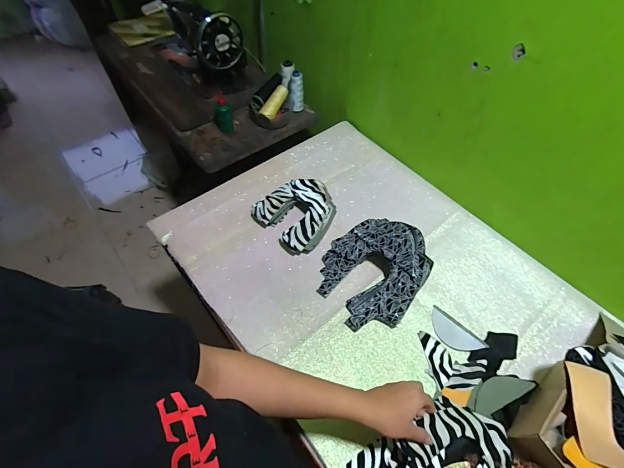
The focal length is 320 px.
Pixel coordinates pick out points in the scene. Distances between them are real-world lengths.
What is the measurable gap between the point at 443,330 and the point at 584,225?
0.333m

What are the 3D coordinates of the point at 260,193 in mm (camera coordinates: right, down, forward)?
(-125, -99, 773)

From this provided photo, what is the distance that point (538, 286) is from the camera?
662 mm

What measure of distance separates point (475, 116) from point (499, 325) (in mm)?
415

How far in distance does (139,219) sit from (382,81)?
4.383 feet

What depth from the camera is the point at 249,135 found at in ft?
3.086

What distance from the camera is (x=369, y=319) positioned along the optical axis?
1.976ft

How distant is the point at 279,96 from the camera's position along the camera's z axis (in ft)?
2.997

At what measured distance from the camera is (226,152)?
86.6 cm

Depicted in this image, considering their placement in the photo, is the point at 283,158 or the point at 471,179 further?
the point at 283,158

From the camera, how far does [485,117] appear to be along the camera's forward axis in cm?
63.1

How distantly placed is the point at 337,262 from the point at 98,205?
1.590 meters

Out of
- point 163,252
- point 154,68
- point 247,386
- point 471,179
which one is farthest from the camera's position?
point 163,252

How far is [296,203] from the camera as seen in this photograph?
2.462ft

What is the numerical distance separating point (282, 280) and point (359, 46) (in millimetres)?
630

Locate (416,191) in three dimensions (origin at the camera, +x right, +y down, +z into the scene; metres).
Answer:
(0.262, -0.105, 0.806)

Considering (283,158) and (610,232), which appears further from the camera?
(283,158)

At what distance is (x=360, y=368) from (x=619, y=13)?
626 mm

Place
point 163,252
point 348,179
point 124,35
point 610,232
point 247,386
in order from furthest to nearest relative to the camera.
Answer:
1. point 163,252
2. point 124,35
3. point 348,179
4. point 610,232
5. point 247,386

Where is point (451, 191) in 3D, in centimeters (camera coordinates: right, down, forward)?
(34.7, -10.4, 79.6)

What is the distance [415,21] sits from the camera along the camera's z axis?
684 mm

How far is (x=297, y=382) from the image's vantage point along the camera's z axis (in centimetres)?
38.9
